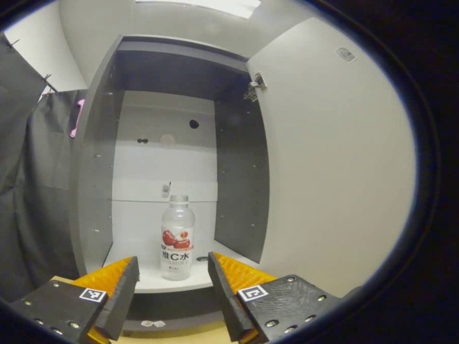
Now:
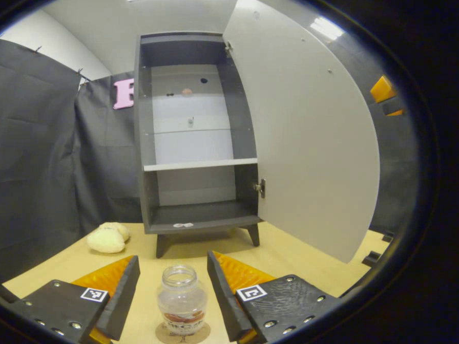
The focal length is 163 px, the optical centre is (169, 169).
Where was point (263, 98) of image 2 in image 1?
[305, 205]
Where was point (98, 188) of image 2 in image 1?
[42, 237]
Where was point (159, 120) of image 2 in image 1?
[120, 180]
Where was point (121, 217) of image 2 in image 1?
[70, 272]
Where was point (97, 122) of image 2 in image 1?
[47, 152]
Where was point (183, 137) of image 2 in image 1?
[152, 209]
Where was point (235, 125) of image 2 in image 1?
[228, 201]
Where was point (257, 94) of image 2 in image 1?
[295, 192]
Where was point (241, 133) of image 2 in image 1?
[235, 218]
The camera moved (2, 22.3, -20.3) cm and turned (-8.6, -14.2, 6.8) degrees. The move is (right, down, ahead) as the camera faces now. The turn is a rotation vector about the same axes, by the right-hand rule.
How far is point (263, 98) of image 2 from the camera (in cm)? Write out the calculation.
Match in image 1: (305, 205)
Lens distortion: too large to triangulate
Depth by eye ≈ 33.9 cm
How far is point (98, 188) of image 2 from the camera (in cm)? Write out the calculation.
Match in image 1: (42, 237)
Lens distortion: too large to triangulate
Depth by eye ≈ 99.0 cm
